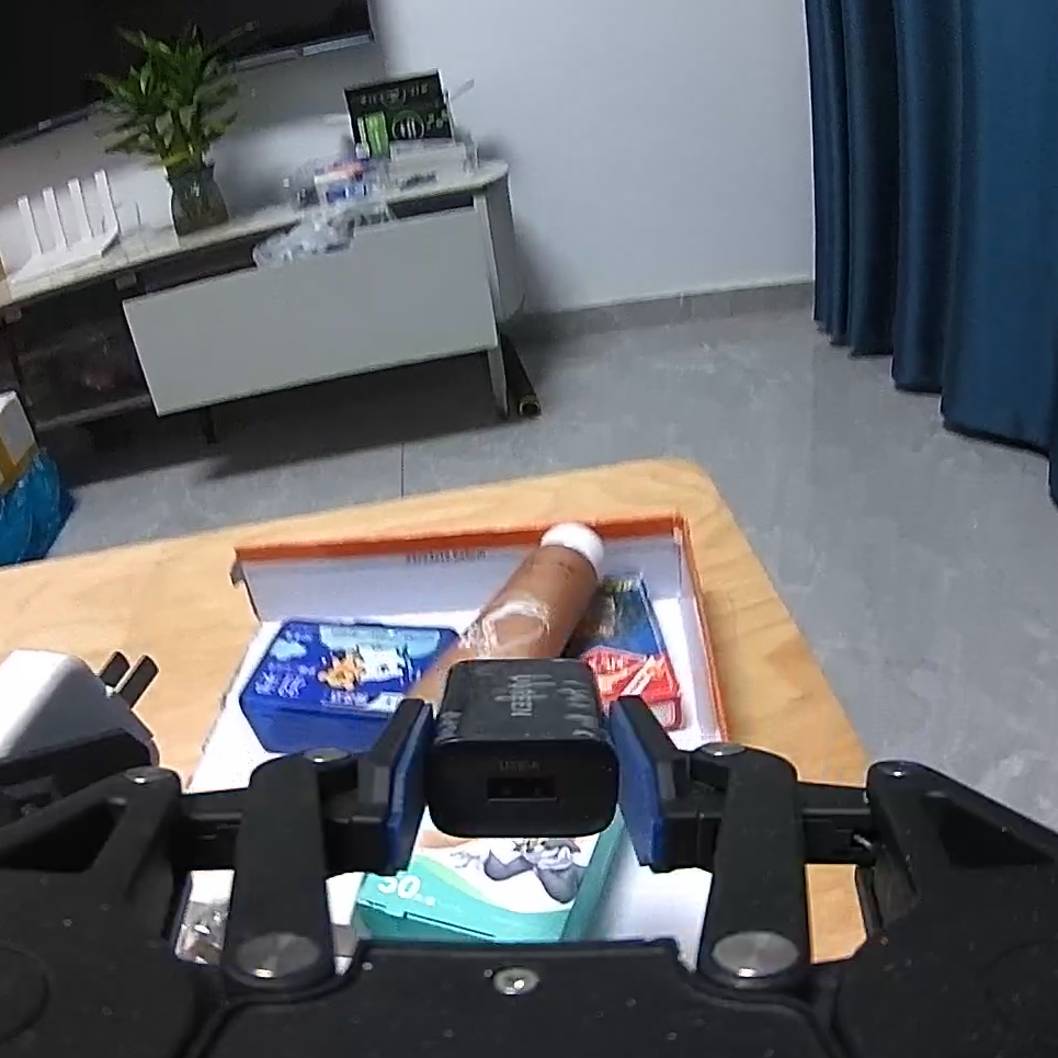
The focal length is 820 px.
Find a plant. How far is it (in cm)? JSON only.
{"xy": [178, 127], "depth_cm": 125.2}
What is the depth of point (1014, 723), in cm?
73.3
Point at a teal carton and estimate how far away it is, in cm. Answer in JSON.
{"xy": [501, 884], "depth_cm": 23.8}
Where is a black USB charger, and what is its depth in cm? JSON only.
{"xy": [520, 741], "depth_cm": 11.4}
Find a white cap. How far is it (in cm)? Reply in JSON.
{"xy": [573, 543], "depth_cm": 36.3}
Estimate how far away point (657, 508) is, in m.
0.476
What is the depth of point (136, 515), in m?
1.398
